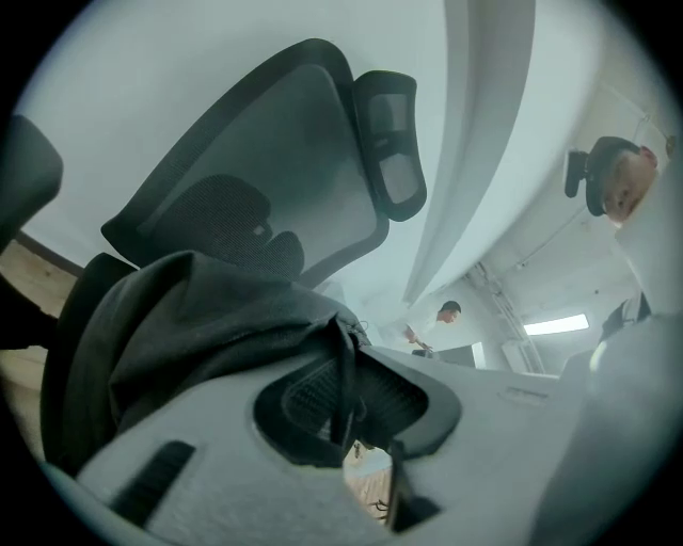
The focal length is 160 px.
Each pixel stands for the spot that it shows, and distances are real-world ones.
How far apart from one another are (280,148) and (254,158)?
0.164ft

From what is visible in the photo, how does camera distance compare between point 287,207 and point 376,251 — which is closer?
point 287,207

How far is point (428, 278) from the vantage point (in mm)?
1643

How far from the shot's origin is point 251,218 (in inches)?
10.82

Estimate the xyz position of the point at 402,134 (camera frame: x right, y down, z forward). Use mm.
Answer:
(151, -351, 325)

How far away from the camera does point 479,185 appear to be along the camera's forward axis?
0.54 m

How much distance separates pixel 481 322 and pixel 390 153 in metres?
4.61

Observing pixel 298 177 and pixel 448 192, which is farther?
pixel 448 192

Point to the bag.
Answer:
[212,321]

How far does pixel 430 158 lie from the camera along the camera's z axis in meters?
0.49

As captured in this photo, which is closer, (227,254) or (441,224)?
(227,254)

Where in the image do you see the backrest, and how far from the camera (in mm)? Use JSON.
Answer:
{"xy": [268, 159], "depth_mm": 239}

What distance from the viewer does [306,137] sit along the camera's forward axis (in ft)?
0.82

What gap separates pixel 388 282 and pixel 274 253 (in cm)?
120.0

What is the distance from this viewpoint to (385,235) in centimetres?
54.0

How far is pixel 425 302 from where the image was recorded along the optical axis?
3.69 meters

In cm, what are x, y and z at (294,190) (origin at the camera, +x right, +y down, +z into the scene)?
(-10.2, -16.8, 30.4)

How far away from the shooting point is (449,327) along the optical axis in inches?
132.49

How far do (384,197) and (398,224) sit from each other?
36.2 cm
